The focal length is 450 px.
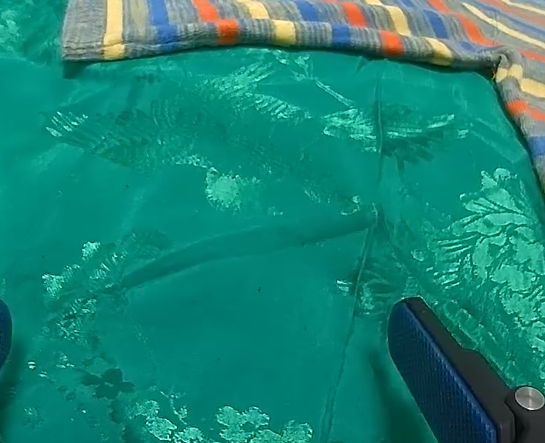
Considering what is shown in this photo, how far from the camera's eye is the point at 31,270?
124mm

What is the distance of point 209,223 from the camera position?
145 mm

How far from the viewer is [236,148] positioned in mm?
166

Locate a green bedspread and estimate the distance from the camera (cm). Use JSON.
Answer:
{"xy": [130, 197], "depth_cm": 14.7}

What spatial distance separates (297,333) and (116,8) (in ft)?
0.63

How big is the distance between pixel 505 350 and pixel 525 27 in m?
0.25

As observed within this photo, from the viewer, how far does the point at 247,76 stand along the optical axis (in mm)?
192

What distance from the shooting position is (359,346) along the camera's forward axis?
0.417 feet

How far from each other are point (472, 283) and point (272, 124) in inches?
3.78

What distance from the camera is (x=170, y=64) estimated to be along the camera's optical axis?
19.3cm

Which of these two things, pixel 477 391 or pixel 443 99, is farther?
pixel 443 99

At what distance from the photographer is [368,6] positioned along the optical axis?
9.31 inches

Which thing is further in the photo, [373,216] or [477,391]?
[373,216]

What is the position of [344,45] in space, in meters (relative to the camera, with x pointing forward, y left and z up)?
(0.212, -0.038, 0.086)

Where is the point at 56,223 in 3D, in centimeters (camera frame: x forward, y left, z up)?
(13.5, 7.0, -0.2)

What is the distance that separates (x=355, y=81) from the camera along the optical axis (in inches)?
7.88

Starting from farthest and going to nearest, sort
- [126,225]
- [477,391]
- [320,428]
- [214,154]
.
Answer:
[214,154] → [126,225] → [320,428] → [477,391]

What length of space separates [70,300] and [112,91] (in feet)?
0.32
